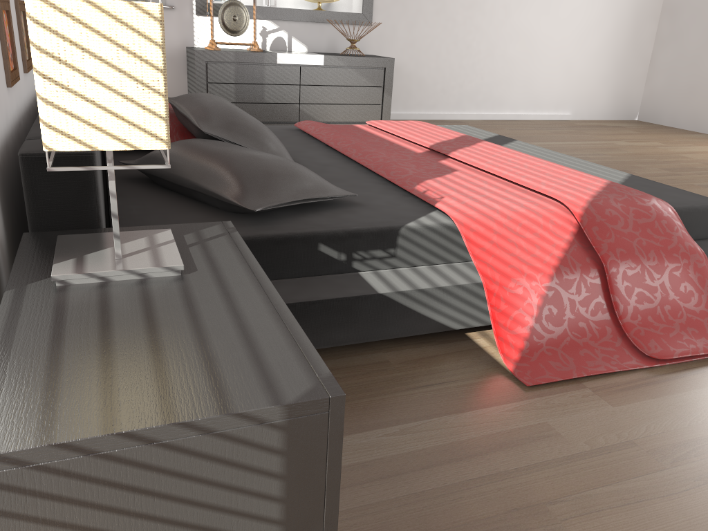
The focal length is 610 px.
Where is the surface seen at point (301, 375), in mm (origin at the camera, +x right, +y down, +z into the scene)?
(-65, 135, 755)

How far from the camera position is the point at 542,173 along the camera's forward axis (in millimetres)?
2282

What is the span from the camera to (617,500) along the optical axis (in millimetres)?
1189

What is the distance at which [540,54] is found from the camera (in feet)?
21.3

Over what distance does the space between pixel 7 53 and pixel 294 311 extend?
2.99ft

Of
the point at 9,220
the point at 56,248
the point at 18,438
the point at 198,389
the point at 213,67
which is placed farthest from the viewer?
the point at 213,67

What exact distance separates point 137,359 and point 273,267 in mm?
871

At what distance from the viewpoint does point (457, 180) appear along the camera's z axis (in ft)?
7.24

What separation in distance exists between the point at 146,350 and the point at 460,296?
1.06 meters

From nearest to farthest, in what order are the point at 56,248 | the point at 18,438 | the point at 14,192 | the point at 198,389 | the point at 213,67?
the point at 18,438, the point at 198,389, the point at 56,248, the point at 14,192, the point at 213,67

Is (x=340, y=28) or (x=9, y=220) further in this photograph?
(x=340, y=28)

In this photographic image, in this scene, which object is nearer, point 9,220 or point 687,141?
point 9,220

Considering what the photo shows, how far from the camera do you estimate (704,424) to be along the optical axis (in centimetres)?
145

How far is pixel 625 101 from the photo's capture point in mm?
7120

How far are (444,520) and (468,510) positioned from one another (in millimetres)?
55

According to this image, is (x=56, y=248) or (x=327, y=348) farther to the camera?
(x=327, y=348)

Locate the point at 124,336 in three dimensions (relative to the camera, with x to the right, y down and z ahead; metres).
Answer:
(-0.31, 0.09, 0.82)

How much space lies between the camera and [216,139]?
210 cm

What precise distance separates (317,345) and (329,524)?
800mm

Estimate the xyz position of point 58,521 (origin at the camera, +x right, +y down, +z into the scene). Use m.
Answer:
(-0.31, 0.27, 0.64)

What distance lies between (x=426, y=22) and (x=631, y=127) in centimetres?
255

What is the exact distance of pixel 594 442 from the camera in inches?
53.5

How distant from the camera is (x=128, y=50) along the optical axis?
885mm
